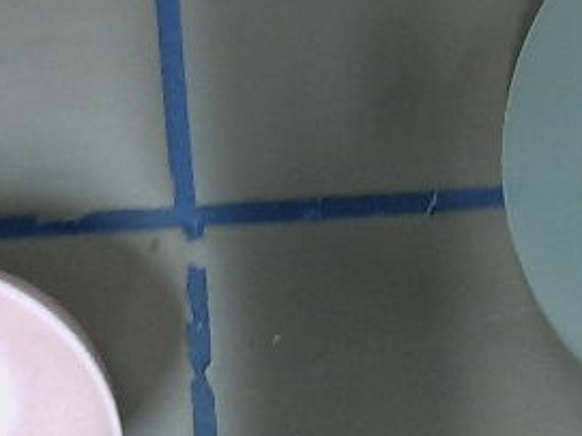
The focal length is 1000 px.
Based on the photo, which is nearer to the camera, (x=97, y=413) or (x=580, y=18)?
(x=580, y=18)

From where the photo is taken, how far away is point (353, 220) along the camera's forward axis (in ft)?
1.397

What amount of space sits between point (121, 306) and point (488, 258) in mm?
159

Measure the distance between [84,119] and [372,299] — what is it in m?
0.144

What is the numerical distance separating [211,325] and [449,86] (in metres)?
0.144

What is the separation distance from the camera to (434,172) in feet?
1.391

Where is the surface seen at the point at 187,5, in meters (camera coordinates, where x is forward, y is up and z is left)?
(0.408, 0.088, 0.043)

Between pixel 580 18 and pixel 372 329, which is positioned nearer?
pixel 580 18

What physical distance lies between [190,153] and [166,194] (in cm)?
2.0

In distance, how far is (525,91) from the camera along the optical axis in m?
0.373

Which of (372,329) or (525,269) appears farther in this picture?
(372,329)

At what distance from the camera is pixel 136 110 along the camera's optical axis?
41.4cm

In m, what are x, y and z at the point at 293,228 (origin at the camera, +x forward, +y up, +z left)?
(0.425, -0.004, -0.001)

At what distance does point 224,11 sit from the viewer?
40.9 cm

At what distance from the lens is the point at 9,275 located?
422 mm

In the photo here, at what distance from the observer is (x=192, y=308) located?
1.409 ft

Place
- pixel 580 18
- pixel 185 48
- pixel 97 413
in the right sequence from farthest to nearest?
1. pixel 185 48
2. pixel 97 413
3. pixel 580 18

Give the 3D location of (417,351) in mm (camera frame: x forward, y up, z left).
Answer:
(437, -58, -55)

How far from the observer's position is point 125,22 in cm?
40.8

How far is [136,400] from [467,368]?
144 mm

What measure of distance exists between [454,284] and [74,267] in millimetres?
163

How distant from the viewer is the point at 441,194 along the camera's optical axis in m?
0.425

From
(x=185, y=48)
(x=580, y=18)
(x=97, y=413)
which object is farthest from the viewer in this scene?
(x=185, y=48)
